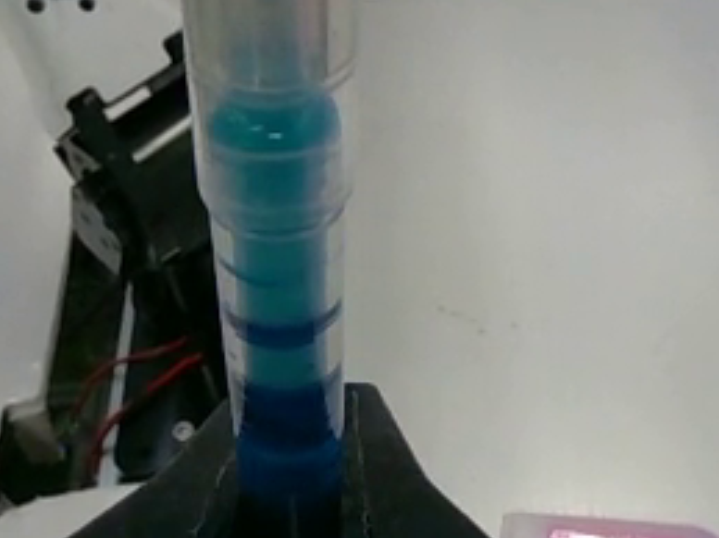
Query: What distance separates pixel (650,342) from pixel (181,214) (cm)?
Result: 22.6 cm.
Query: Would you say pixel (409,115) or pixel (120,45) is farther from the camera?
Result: Pixel (409,115).
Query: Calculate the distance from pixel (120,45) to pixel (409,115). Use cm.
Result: 23.5 cm.
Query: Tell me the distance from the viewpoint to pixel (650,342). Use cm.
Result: 51.0 cm.
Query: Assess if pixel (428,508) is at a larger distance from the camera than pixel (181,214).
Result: No.
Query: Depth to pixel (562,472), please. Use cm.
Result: 47.3 cm.
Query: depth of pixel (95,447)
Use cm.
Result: 50.9 cm.
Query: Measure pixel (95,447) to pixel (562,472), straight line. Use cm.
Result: 21.4 cm.
